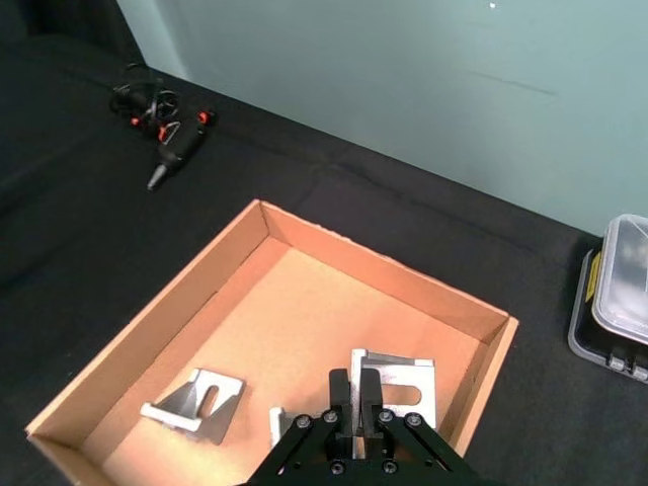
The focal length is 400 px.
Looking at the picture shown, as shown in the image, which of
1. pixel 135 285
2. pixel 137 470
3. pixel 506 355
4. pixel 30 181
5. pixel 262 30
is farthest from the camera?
pixel 262 30

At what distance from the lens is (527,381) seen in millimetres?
253

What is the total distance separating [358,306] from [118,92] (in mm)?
335

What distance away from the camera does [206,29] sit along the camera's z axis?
0.850m

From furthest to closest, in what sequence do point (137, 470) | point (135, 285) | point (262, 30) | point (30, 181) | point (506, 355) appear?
point (262, 30) > point (30, 181) > point (135, 285) > point (506, 355) > point (137, 470)

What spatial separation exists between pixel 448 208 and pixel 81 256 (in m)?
0.316

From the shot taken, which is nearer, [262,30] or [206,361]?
[206,361]

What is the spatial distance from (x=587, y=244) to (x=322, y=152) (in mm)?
244

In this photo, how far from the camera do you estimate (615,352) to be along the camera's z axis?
9.35 inches

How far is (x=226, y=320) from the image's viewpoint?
0.289m

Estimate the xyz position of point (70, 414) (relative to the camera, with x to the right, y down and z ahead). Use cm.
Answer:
(-14.6, 9.9, 22.8)

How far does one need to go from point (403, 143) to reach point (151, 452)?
636 mm

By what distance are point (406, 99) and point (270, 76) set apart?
31.5cm

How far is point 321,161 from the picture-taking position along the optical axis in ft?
1.281

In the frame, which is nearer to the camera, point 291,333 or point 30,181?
point 291,333

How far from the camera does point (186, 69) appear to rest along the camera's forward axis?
0.995 meters

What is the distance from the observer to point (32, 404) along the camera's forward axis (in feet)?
0.848

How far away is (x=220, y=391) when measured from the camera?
25.6cm

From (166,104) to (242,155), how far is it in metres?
0.090

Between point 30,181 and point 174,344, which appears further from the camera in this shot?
point 30,181

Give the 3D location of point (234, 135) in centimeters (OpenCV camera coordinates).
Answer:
(-9.5, -11.6, 42.5)

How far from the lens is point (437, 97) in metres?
0.623

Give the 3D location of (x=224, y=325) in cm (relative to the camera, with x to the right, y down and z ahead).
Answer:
(-7.1, 5.9, 28.7)
